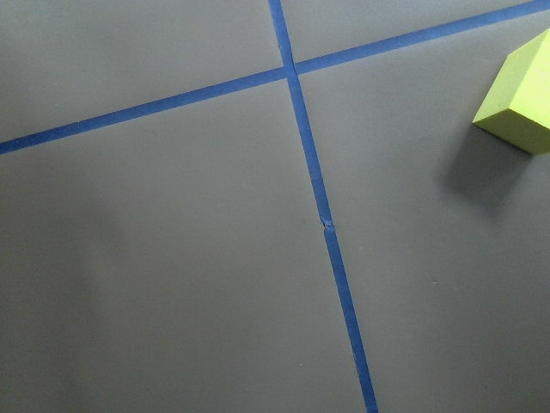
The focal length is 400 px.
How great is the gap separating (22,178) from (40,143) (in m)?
0.036

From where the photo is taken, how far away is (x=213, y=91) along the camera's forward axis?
1.125ft

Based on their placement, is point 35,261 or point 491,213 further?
point 35,261

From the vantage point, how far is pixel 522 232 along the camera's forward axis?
1.100 ft

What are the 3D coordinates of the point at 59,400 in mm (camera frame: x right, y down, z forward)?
(-198, 176, 365)

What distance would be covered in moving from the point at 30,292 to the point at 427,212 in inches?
14.12

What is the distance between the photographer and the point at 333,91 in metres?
0.337

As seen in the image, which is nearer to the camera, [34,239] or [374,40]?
[374,40]

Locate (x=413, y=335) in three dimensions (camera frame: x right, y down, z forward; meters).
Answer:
(0.119, 0.109, 0.345)

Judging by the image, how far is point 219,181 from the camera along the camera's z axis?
34.7 centimetres

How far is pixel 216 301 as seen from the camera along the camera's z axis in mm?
352

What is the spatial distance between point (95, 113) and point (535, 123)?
34.6 centimetres

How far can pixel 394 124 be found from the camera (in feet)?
1.103

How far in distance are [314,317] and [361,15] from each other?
25.9 cm

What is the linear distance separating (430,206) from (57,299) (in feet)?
1.114

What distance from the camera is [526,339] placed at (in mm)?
340

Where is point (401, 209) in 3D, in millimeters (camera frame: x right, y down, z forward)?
(107, 1, 340)

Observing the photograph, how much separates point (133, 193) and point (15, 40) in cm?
17.0

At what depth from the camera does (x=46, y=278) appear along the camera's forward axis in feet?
1.179

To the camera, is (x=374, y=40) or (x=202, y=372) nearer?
(x=374, y=40)

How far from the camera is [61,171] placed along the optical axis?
1.160 feet
